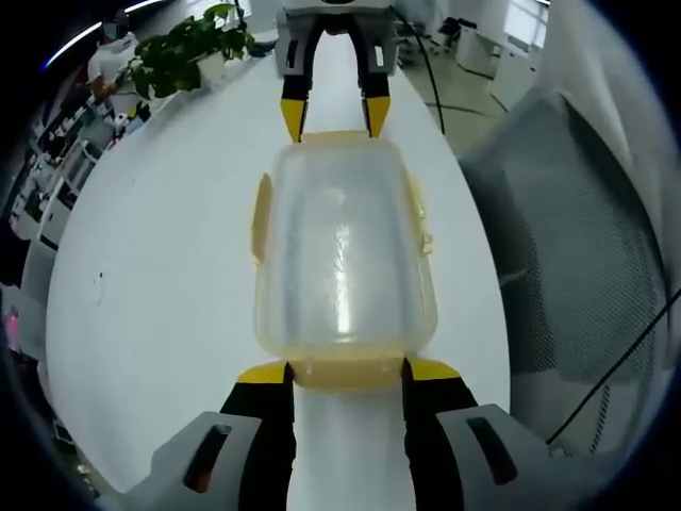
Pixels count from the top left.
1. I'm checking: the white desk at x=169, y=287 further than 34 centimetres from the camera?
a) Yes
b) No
b) No
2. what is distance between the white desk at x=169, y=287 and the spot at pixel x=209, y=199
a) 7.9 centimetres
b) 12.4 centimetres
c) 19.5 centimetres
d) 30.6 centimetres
b) 12.4 centimetres
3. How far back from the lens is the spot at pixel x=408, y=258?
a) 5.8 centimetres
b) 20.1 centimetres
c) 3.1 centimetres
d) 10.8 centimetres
b) 20.1 centimetres
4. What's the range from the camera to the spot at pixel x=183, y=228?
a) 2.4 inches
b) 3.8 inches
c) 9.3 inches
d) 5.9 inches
c) 9.3 inches
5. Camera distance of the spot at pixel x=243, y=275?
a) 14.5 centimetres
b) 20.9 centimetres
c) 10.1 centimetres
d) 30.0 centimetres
b) 20.9 centimetres
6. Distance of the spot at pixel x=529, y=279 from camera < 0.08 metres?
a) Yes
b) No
b) No
